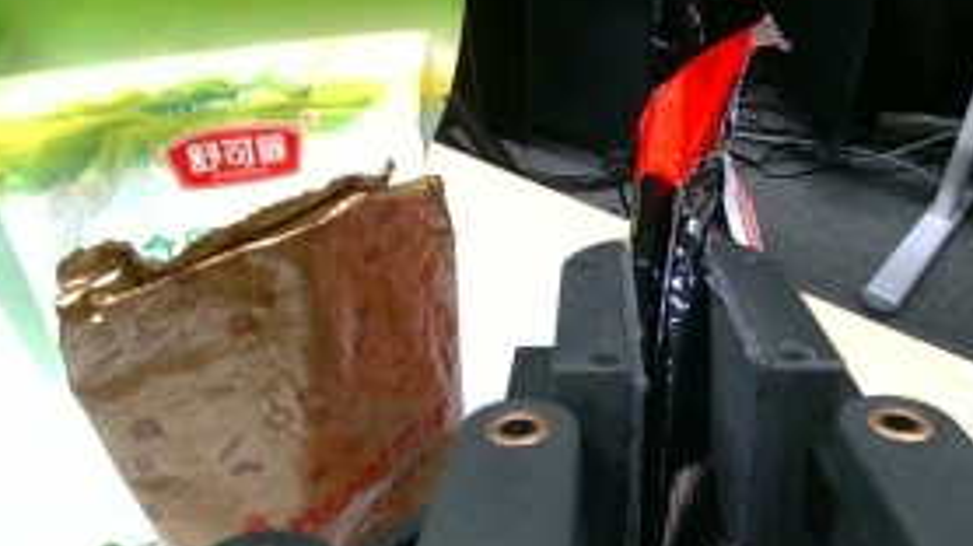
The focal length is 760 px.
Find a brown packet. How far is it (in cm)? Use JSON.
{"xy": [260, 351], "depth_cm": 15.7}
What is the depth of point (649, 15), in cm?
154.4
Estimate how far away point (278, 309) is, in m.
0.155
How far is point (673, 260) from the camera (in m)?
0.103
